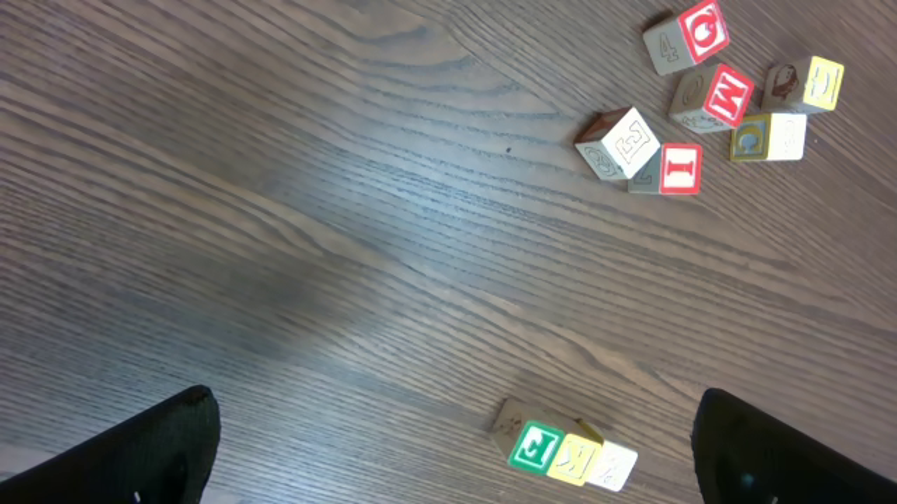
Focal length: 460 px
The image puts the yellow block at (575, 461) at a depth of 0.281 metres.
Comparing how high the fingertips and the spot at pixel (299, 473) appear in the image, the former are higher.
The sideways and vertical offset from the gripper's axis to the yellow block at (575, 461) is 0.078 metres right and 0.168 metres down.
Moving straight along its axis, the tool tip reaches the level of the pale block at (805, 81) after 0.243 metres.
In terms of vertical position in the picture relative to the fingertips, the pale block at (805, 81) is further up.
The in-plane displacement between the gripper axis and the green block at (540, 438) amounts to 0.055 metres right and 0.147 metres down.
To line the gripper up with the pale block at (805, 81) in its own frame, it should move 0.232 metres right and 0.043 metres up.
